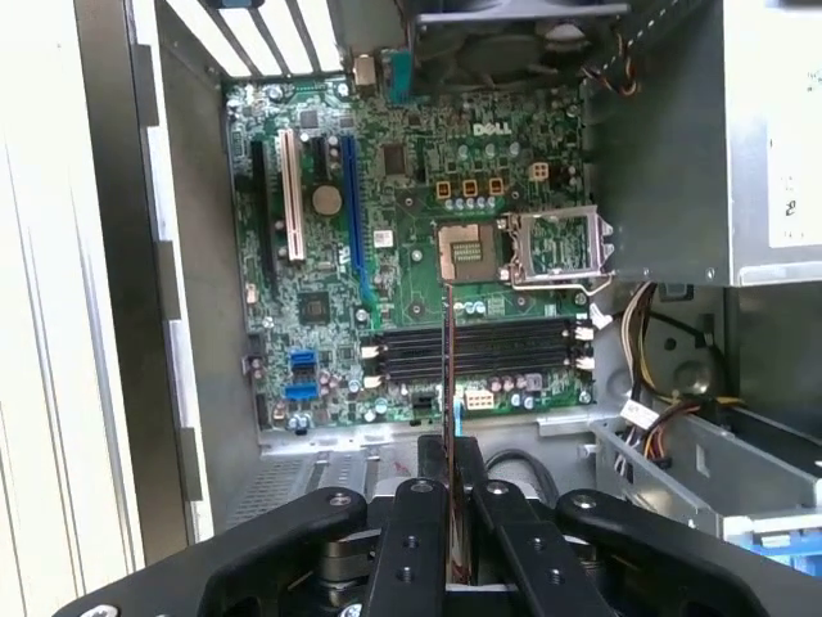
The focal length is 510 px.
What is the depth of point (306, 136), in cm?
33.9
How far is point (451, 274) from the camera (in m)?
0.36
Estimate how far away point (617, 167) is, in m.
0.33
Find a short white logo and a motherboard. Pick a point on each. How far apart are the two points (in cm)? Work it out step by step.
Short white logo: at (495, 127), depth ≈ 35.2 cm
Motherboard: at (375, 199), depth ≈ 35.4 cm
Gap in the image plane ≈ 9.7 cm
Depth gap = 35.4 − 35.2 = 0.2 cm
Straight-line distance = √(gap in the image plane² + depth gap²) = √(9.7² + 0.2²) = 9.7 cm
